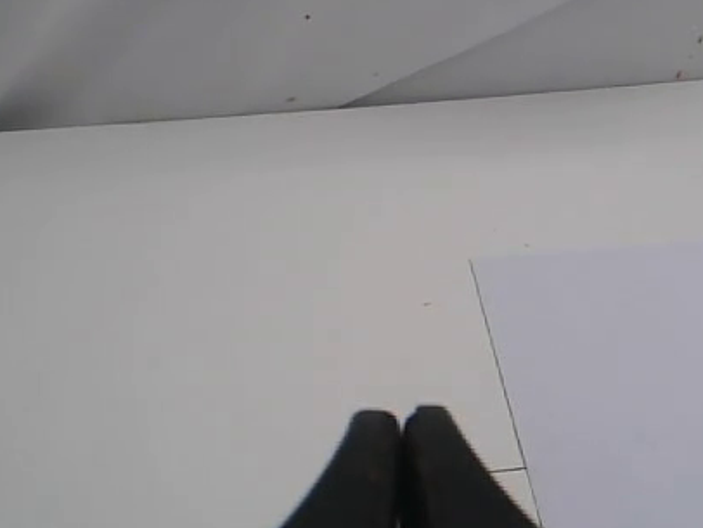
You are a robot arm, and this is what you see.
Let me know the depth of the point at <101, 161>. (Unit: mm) 643 millimeters
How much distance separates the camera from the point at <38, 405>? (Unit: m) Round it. 0.42 meters
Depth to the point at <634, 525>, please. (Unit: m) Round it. 0.33 meters
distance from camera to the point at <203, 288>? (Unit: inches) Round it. 19 inches
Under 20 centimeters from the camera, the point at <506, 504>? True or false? true
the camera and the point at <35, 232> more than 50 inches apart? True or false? false
